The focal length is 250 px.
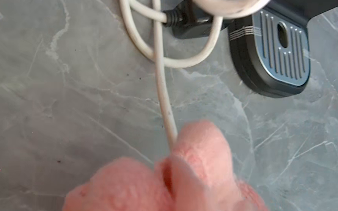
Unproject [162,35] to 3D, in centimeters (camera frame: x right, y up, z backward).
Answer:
(-0.6, 5.6, -21.2)

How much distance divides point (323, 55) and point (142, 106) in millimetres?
328

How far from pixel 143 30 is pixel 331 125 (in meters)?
0.310

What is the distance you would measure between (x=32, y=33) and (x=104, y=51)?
4.7cm

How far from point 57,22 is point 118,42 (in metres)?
0.044

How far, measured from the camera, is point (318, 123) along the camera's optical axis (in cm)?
34.8

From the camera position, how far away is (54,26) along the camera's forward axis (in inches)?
6.26

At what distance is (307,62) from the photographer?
300mm

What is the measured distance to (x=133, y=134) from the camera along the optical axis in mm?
185

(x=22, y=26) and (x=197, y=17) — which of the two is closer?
(x=22, y=26)

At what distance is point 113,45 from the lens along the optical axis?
0.183m

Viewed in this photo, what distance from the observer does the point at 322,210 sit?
0.323m

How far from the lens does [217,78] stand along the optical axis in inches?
9.65

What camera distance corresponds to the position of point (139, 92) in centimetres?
19.1

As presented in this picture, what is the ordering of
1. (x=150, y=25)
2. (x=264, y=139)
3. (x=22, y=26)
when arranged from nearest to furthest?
(x=22, y=26)
(x=150, y=25)
(x=264, y=139)

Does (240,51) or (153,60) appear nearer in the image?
(153,60)

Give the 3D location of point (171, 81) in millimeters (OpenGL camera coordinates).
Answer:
(1, 19, -211)

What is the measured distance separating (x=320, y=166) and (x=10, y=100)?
0.347m

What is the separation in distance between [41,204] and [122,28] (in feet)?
0.400

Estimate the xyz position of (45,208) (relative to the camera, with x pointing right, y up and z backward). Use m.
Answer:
(-0.070, -0.054, -0.147)

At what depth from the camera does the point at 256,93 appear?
0.907ft

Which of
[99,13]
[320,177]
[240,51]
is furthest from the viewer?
[320,177]

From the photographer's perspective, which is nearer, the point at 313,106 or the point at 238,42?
the point at 238,42
